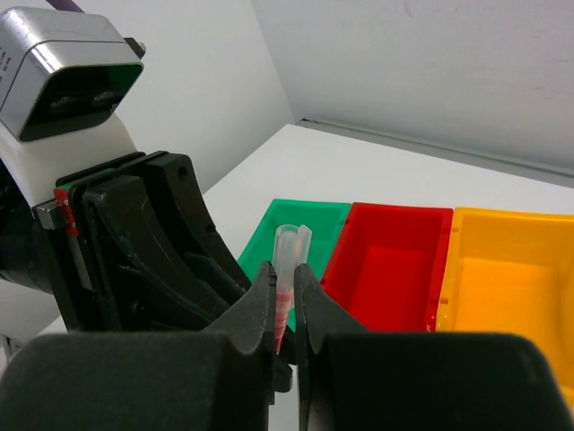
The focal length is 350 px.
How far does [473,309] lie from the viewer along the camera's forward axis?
37.7 centimetres

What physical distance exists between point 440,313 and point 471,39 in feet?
1.303

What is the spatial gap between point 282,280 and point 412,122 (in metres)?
0.602

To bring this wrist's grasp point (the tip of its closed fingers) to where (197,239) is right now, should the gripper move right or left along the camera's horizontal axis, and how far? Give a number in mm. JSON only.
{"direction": "left", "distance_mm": 44}

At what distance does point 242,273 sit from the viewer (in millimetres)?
183

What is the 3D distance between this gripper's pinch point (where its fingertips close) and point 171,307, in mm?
53

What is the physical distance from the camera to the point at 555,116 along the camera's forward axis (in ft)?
1.567

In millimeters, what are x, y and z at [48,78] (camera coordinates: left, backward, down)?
(77, -111, -44)

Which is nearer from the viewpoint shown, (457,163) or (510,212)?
(510,212)

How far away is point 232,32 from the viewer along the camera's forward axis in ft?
2.449

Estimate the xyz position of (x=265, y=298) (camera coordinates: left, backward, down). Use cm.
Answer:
(0.8, -10.3, 2.3)

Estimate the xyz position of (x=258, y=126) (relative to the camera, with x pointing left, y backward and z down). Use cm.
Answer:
(8.1, -87.2, -22.7)

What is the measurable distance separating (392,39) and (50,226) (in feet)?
1.941

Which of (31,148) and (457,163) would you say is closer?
(31,148)

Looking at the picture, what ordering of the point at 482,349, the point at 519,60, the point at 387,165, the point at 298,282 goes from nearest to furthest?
the point at 482,349, the point at 298,282, the point at 519,60, the point at 387,165

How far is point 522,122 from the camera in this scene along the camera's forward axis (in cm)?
51.5

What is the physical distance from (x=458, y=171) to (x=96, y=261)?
52.5cm

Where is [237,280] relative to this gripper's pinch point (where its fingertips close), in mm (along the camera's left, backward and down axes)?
(25, -28, 8)

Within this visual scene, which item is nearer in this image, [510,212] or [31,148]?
[31,148]

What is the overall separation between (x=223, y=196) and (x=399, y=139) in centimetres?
35.8

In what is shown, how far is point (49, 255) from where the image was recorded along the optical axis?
0.476ft

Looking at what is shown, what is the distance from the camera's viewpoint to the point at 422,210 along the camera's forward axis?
402mm

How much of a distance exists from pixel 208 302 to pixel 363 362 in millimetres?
134

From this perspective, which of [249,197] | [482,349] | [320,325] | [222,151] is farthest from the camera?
[222,151]

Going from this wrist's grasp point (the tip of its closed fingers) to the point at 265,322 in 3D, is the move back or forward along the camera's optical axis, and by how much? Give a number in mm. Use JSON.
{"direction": "back", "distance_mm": 63}

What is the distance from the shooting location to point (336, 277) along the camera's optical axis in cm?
39.4

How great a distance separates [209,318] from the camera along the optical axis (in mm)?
152
